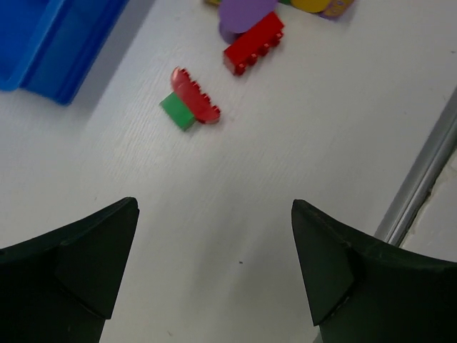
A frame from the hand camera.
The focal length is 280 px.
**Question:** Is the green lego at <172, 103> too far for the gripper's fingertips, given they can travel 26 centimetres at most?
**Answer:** No.

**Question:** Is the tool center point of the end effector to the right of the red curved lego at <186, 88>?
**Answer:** Yes.

